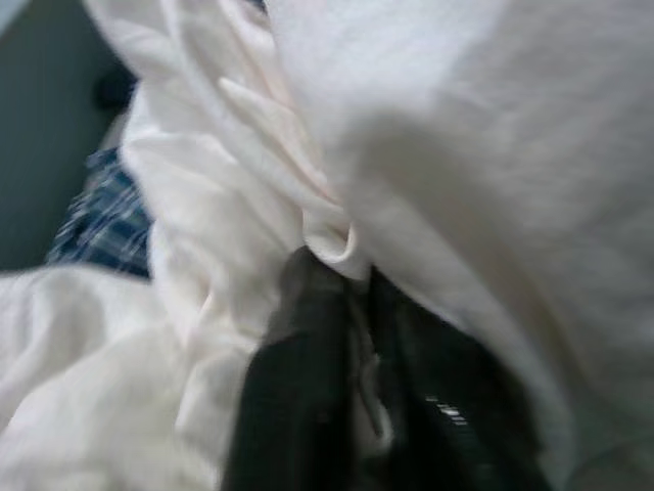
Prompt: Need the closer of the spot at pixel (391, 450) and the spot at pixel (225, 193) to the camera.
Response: The spot at pixel (391, 450).

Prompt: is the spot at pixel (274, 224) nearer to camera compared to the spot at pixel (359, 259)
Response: No.

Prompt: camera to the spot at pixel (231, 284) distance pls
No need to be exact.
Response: 9 centimeters.

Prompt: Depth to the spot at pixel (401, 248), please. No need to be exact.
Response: 6 centimeters.

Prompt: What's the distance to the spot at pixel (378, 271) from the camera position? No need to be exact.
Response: 7 centimeters.

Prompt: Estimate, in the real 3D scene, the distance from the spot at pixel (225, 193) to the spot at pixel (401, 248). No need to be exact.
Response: 5 centimeters.

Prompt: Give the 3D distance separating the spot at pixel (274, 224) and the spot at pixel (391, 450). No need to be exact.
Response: 5 centimeters.

